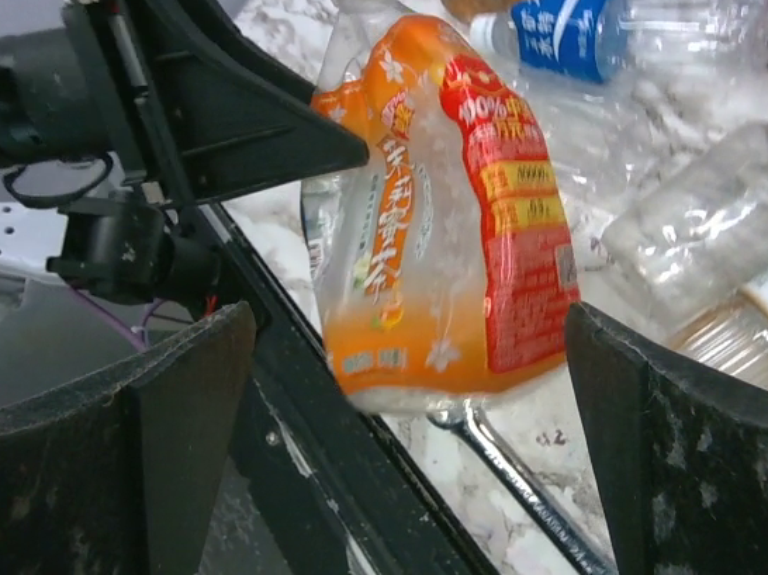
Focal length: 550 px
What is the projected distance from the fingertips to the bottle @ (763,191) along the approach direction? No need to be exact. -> roughly 5 in
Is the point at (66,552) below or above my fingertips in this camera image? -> below
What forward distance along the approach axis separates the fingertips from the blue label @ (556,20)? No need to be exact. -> roughly 11 in
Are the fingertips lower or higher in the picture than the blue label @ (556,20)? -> lower
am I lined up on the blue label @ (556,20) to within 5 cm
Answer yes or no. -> no
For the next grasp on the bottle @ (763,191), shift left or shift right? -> right
